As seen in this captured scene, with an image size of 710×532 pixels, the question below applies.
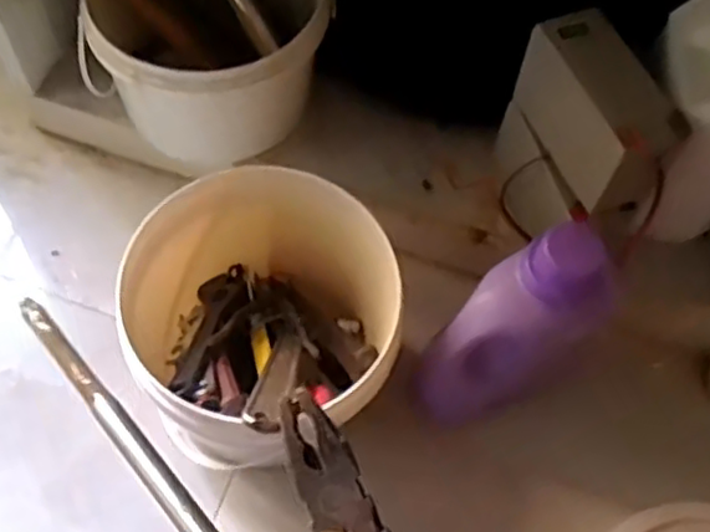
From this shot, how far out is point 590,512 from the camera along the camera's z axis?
0.753 m

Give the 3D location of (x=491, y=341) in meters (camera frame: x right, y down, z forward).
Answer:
(0.111, 0.061, 0.662)

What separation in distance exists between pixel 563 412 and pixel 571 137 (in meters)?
0.261

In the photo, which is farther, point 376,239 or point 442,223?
point 442,223

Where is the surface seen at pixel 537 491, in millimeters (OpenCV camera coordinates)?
(170, 210, 760)

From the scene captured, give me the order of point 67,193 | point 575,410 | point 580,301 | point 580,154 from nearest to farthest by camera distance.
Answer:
1. point 580,301
2. point 580,154
3. point 575,410
4. point 67,193

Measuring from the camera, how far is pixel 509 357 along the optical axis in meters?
0.671

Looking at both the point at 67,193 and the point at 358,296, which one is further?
the point at 67,193

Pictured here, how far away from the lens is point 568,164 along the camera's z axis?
72.5 cm

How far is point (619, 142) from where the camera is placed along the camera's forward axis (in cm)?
64.5

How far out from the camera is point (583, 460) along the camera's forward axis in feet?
2.523

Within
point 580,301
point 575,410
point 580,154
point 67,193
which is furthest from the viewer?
point 67,193

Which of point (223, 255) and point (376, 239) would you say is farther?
point (223, 255)

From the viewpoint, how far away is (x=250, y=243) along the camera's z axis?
31.65 inches

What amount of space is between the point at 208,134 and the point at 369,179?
0.173m

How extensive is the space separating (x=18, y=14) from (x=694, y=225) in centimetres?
68.6

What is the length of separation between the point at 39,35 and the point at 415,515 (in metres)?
0.616

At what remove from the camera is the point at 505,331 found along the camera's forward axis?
2.137 feet

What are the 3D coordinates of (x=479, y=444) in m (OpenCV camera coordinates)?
(0.117, 0.169, 0.767)

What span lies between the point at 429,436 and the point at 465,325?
0.486 ft

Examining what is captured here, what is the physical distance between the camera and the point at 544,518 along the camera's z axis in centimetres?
75.0

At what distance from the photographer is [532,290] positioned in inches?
24.56

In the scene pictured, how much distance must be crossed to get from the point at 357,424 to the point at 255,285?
0.169 meters
